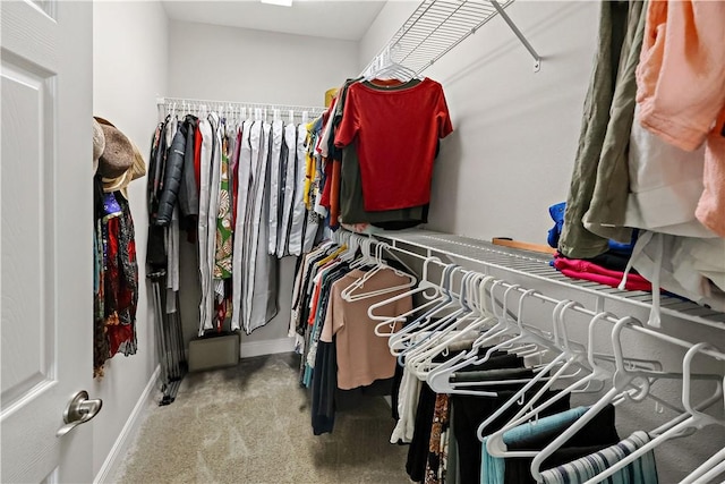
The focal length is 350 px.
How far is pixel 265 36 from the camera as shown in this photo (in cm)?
296

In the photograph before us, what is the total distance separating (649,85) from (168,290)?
2761 millimetres

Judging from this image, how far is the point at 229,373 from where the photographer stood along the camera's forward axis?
274 cm

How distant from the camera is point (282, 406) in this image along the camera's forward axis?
2.29 metres

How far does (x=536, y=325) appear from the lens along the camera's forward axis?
3.81 feet

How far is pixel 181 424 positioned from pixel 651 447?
7.60ft

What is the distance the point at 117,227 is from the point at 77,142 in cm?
81

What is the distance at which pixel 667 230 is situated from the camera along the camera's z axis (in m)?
0.48

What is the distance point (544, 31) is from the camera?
115cm

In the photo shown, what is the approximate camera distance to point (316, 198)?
217 cm

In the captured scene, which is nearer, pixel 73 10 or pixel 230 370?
pixel 73 10

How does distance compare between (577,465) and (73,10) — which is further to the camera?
(73,10)

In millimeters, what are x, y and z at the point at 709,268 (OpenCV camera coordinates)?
(457, 34, 468)

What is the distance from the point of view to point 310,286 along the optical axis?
2033 millimetres

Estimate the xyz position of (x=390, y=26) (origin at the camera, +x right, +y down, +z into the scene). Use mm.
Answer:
(192, -1487, 2453)

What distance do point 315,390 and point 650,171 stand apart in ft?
5.04

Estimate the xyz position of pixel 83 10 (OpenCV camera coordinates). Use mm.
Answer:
(-599, -496, 761)

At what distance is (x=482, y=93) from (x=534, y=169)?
0.48 meters

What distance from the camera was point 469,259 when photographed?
98 centimetres

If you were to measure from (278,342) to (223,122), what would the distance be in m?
1.87

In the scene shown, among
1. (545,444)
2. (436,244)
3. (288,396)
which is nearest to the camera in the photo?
(545,444)

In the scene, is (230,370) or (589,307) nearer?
(589,307)

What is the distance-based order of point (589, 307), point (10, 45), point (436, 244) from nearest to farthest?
point (10, 45) < point (589, 307) < point (436, 244)
